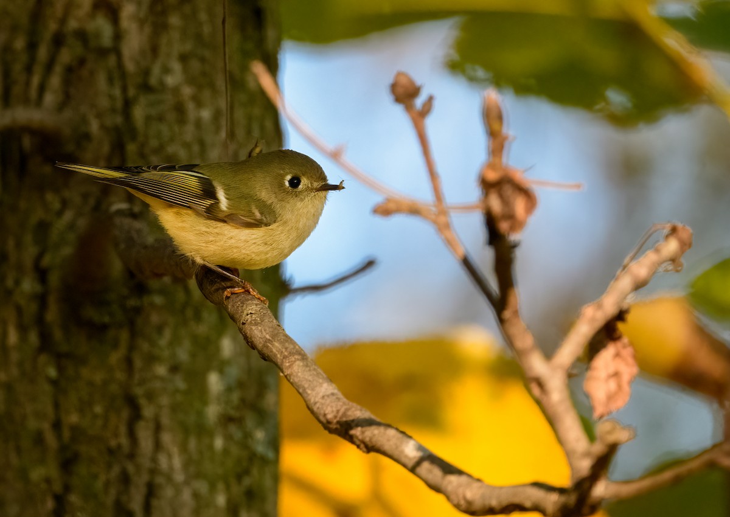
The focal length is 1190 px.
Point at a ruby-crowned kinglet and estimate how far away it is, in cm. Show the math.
Location: (231, 204)
Endpoints: (58, 165), (321, 213)
Size in the image = √((321 − 58)² + (213 − 165)²) = 267 px
Physical size ≈ 9.0 cm
Depth = focal length × physical size ÷ size in the image = 1190 × 9.0 ÷ 267 = 40.1 cm
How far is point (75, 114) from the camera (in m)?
0.404
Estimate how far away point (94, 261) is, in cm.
39.0
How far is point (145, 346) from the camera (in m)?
0.397
